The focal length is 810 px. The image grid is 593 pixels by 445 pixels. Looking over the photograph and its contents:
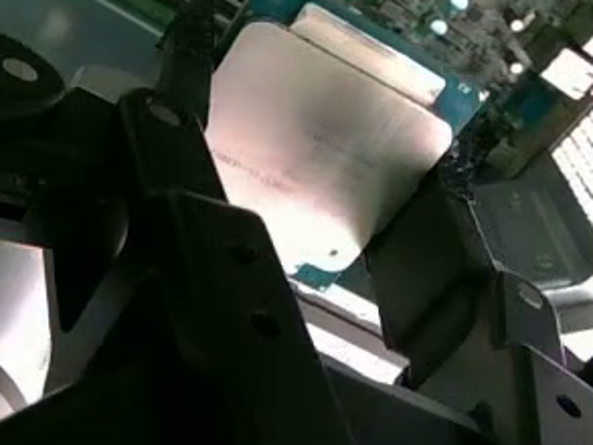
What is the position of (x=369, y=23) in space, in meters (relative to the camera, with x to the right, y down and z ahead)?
(0.013, -0.036, 0.143)

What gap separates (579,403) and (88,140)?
6.9cm

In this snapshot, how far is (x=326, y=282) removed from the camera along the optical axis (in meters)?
0.156

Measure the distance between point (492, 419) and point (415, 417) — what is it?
0.040ft

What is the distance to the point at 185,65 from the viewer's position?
128mm

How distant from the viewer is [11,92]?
9.7cm

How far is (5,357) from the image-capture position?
39.8cm

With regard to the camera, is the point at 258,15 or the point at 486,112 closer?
the point at 258,15

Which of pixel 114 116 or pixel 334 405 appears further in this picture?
pixel 114 116

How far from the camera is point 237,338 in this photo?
0.074m

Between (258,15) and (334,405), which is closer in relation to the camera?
(334,405)

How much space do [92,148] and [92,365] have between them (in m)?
0.029

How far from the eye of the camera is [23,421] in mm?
68

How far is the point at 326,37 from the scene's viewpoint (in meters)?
0.137

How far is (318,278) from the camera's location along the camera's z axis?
158 millimetres

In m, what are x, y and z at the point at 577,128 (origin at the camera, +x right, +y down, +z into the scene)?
(0.127, -0.043, 0.371)

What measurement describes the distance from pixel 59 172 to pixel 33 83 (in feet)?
0.040

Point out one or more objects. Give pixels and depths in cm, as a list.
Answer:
- cpu (328,156): 14.4 cm
